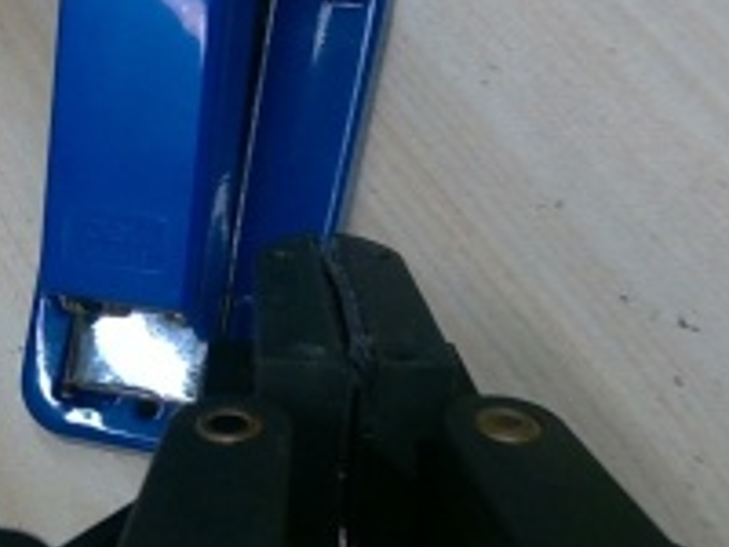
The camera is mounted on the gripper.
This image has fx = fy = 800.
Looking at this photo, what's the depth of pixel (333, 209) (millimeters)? ~140 mm
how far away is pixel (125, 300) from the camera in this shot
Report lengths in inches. ~4.2 in
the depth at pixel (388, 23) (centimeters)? ~15.0 cm
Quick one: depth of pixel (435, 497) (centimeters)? ~7.6 cm
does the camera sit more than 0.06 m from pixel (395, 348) yes
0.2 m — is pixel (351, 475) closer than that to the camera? yes
